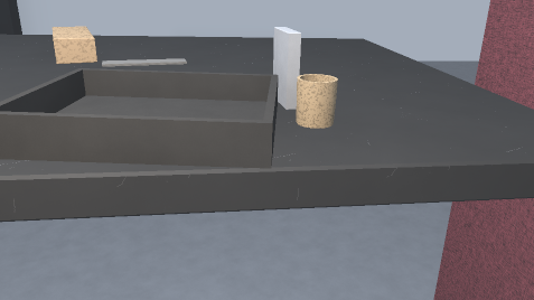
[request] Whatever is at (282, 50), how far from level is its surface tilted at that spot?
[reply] 90 deg
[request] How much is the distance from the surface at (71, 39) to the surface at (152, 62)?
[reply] 103 mm
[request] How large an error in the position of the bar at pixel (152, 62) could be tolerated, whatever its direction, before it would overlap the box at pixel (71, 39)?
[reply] 11 mm
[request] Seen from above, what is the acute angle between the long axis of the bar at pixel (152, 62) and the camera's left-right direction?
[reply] 18 deg
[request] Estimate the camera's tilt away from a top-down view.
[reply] 69 deg
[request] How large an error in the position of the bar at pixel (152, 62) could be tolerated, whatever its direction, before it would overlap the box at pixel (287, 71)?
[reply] 201 mm
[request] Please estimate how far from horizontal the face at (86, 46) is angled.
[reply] 90 deg
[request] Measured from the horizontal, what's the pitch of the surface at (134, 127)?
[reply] 90 deg
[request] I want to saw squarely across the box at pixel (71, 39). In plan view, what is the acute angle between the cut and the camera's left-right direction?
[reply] 25 deg
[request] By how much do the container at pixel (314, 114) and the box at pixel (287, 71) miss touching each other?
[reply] 22 mm
